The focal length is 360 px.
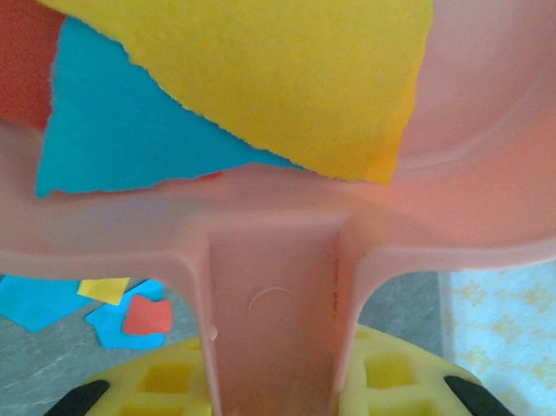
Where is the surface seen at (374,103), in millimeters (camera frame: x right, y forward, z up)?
(19, 71, 21)

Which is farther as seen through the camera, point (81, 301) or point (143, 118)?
point (81, 301)

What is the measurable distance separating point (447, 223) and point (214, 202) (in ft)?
0.141

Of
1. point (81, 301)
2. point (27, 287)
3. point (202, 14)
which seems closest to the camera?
point (202, 14)

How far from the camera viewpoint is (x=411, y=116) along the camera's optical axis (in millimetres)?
77

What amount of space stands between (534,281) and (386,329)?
0.348 meters

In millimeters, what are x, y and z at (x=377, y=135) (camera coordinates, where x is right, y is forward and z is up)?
(20, 73, 15)

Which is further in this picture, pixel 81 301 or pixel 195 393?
pixel 81 301

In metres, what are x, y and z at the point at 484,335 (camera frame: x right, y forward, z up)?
(0.453, 0.785, -0.281)

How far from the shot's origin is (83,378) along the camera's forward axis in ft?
1.042

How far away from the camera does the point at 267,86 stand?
0.224ft

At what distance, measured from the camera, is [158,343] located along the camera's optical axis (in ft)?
1.194

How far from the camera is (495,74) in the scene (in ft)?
0.244

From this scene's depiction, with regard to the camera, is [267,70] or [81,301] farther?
[81,301]

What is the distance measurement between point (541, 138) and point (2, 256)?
0.097 m

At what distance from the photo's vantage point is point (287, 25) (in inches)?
2.50

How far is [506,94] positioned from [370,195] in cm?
3.7

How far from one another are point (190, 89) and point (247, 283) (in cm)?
3.9

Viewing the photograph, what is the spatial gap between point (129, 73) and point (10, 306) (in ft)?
1.019

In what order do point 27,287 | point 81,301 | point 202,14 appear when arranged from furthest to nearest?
point 81,301, point 27,287, point 202,14

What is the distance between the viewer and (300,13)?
2.47 inches

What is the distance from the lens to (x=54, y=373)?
11.94 inches

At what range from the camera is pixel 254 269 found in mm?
63
